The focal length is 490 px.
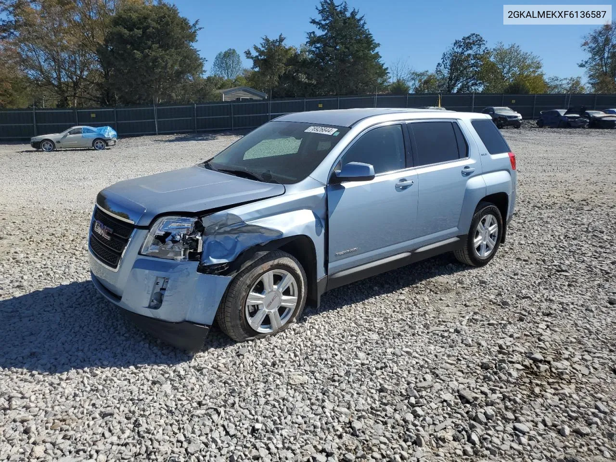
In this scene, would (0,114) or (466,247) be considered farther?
(0,114)

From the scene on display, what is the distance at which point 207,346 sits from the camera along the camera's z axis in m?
4.02

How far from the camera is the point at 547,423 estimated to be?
10.1ft

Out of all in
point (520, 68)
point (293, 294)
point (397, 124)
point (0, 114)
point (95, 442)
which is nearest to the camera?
point (95, 442)

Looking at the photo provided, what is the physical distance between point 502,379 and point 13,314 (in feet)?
14.1

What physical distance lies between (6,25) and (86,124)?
54.5 feet

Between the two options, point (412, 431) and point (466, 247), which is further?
point (466, 247)

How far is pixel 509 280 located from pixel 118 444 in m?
4.36

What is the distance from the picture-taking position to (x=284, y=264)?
4000 mm

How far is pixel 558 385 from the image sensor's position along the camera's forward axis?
349 centimetres

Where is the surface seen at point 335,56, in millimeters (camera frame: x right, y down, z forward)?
(2304, -14783, 41281)

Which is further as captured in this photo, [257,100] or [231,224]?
[257,100]

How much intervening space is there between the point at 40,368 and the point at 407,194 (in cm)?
351

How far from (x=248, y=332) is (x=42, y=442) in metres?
1.60

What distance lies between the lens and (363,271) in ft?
15.2

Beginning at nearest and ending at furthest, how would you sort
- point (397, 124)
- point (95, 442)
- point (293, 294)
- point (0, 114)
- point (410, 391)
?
point (95, 442)
point (410, 391)
point (293, 294)
point (397, 124)
point (0, 114)

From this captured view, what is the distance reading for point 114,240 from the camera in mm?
3920

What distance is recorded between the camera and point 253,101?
33.4 m

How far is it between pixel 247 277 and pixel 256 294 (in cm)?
21

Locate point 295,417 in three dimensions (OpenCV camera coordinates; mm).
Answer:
(-82, 1201, 3145)

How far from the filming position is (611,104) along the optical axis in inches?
1623

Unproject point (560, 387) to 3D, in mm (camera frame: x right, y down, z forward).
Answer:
(1805, 1114, 3477)

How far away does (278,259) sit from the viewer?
394 cm
